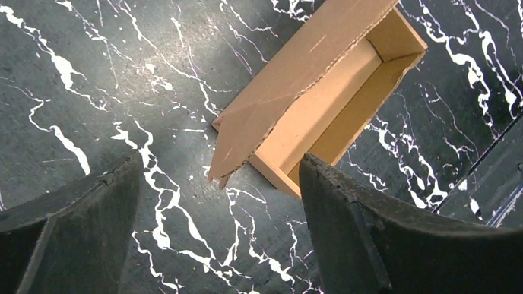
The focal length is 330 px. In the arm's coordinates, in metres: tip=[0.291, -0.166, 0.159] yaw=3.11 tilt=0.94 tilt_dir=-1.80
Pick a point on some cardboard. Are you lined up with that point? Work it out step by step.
Cardboard: at (303, 109)
Where the gripper would land if lowered straight down: (177, 140)
Offset right in the picture ≈ 0.120 m
Offset up in the picture ≈ 0.031 m
Picture right, in the arm's axes = (cos(yaw), sin(yaw)) = (cos(3.11), sin(3.11)) = (-1.000, 0.032)
Picture up, in the arm's axes = (-sin(yaw), cos(yaw)) = (-0.032, -1.000)
Move = offset right × picture right + offset up × picture up = 0.120 × (-1.000, 0.032) + 0.031 × (-0.032, -1.000) = (-0.121, -0.027) m
New position = tip + move = (0.291, -0.166) + (-0.121, -0.027) = (0.170, -0.193) m
Distance to move = √((-0.121)² + (-0.027)²) = 0.124 m
Lined up (within 0.02 m)? 0.124 ≥ 0.02, so no
